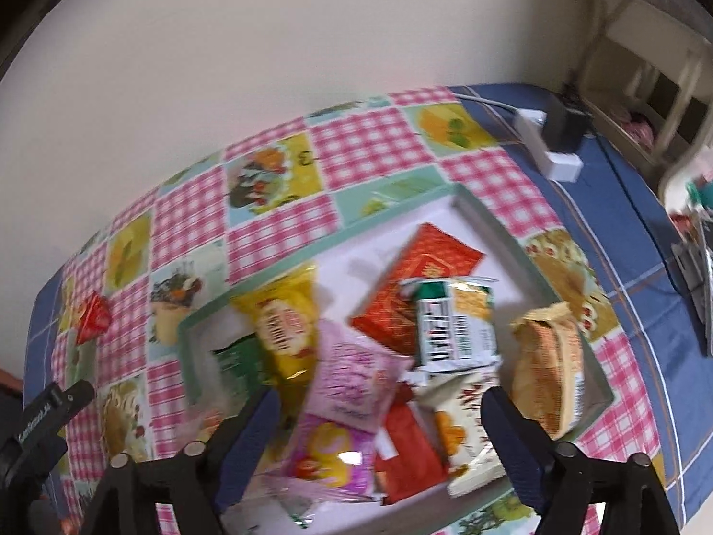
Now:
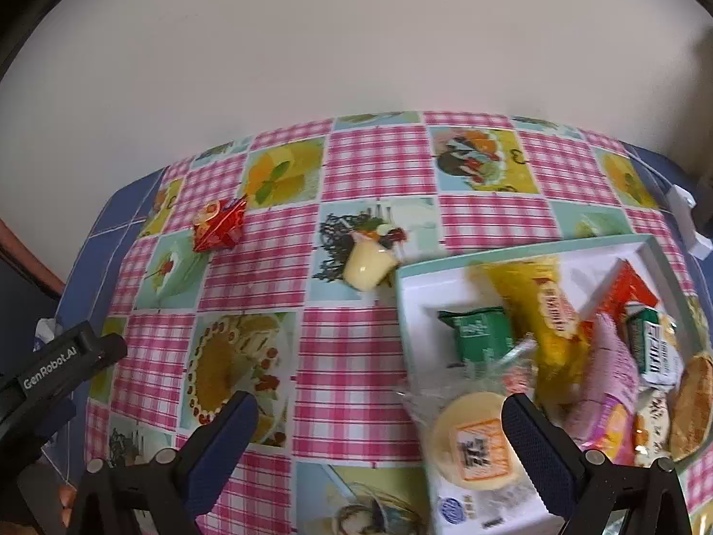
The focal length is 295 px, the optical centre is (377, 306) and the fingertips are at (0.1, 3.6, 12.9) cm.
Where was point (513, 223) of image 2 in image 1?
[291, 235]
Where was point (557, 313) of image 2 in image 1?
[280, 331]
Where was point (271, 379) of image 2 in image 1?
[140, 428]
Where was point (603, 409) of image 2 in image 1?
[302, 432]
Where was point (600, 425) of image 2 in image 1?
[300, 448]
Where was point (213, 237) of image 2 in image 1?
[86, 330]
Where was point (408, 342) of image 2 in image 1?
[191, 383]
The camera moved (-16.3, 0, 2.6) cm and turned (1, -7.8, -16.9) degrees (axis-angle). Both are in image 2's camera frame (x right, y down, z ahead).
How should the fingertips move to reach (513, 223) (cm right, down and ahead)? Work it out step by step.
Same point in image 1: (291, 235)
Lens distortion: too large to triangulate
Depth by eye ≈ 26.7 cm
Right of the camera ≈ 13.8 cm
Down from the camera ≈ -8.4 cm
Offset = (right, down, depth) − fingertips = (13.8, -8.4, 26.7) − (0.1, 3.6, 12.9) = (13.7, -12.0, 13.8) cm
Between the fingers? no
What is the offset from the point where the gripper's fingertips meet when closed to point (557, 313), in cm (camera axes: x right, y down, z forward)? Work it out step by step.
Same point in image 1: (280, 331)
Lens distortion: too large to triangulate
Depth by eye ≈ 17.2 cm
Right of the camera ≈ 12.1 cm
Down from the camera ≈ 0.4 cm
Offset = (right, down, depth) − fingertips = (12.1, 0.4, 17.2) − (0.1, 3.6, 12.9) = (12.0, -3.2, 4.3) cm
Between the fingers? no
